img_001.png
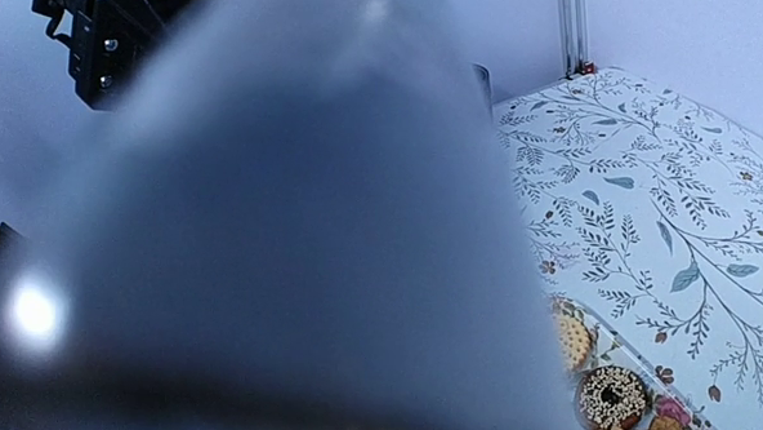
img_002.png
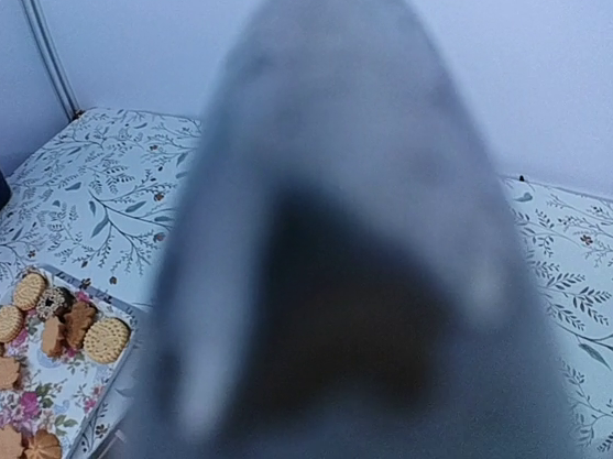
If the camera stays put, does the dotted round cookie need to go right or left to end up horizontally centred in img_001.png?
left
